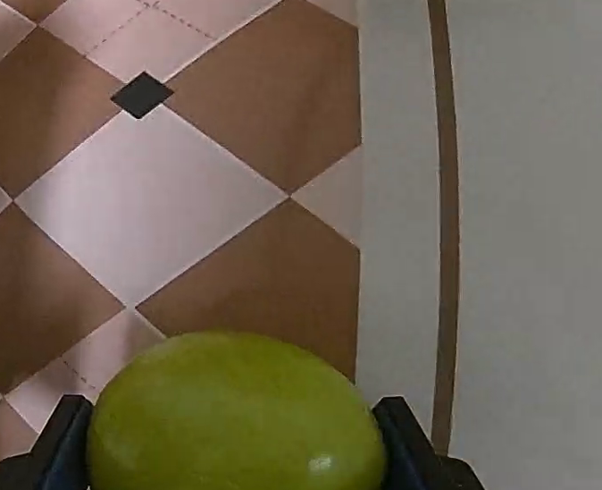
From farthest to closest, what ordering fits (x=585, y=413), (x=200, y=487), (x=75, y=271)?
(x=75, y=271), (x=585, y=413), (x=200, y=487)

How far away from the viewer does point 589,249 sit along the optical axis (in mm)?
129

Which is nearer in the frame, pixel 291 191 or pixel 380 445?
pixel 380 445

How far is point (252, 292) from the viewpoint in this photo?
5.45 inches

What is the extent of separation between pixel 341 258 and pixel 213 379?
0.056 meters

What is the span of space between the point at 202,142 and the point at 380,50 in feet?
0.178

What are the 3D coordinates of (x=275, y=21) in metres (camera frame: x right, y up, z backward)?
(-0.006, 0.063, -0.146)

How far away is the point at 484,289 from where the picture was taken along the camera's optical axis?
0.431ft

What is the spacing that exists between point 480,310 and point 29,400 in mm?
127

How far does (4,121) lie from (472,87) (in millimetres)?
140

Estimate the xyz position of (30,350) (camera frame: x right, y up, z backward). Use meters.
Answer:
(-0.078, -0.030, -0.145)

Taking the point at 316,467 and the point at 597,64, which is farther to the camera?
the point at 597,64

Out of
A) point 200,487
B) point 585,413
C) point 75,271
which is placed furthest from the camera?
point 75,271

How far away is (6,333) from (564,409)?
15.7 centimetres

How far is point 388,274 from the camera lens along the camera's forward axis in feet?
0.442

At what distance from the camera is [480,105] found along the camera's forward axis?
0.137 m

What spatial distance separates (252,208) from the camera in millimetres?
141

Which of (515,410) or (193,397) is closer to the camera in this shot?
(193,397)

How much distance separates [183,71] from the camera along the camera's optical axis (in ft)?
0.486

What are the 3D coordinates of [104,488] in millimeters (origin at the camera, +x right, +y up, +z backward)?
(-34, -44, -88)

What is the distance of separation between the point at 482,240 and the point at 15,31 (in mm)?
159

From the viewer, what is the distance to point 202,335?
0.101m

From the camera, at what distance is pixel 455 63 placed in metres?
0.139
